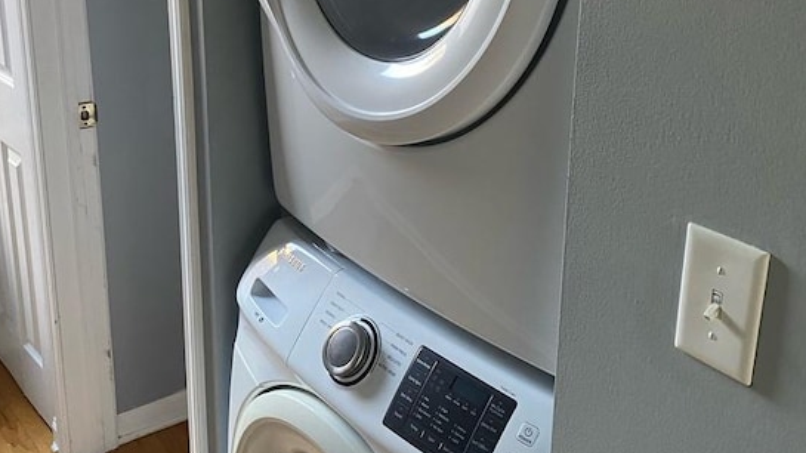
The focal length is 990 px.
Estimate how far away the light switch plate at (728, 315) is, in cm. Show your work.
Endpoints: (731, 237), (710, 368)
Actual size ≈ 10.5 cm
Size in pixels = sqrt((731 - 710)^2 + (368 - 237)^2) = 133 px
Distance = focal length * actual size / size in pixels = 990 * 10.5 / 133 = 78.2 cm
